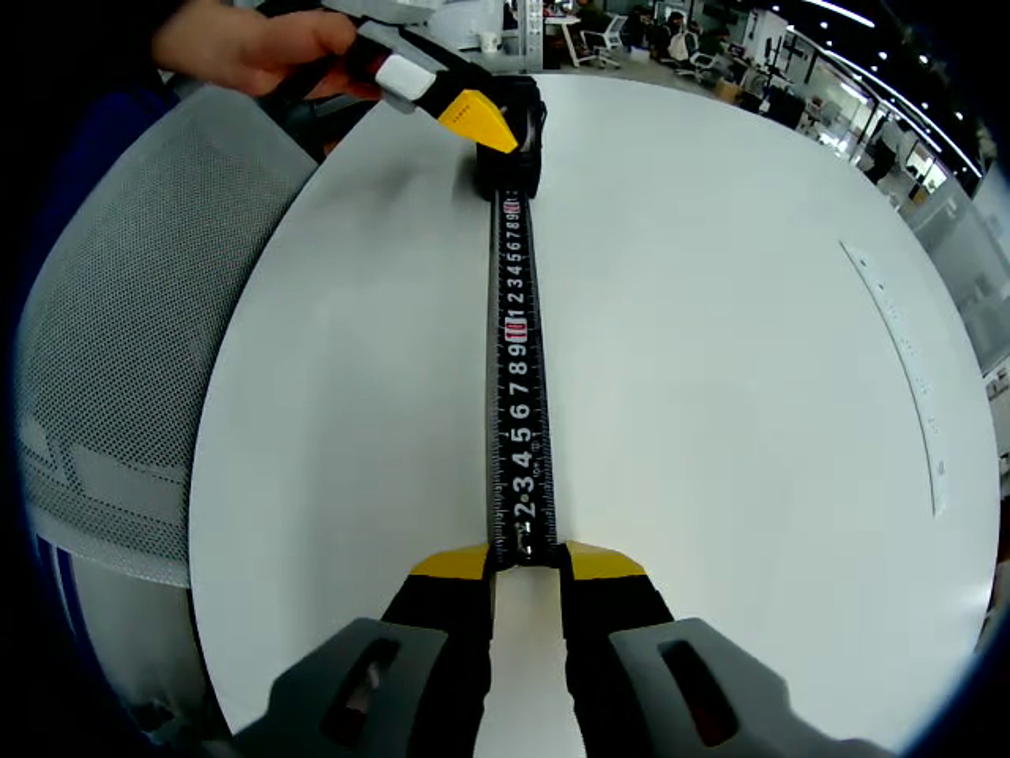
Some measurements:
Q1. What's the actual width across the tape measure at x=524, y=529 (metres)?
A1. The tape measure at x=524, y=529: about 0.022m.

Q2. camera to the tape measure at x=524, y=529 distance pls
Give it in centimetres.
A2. It's 11.4cm away.

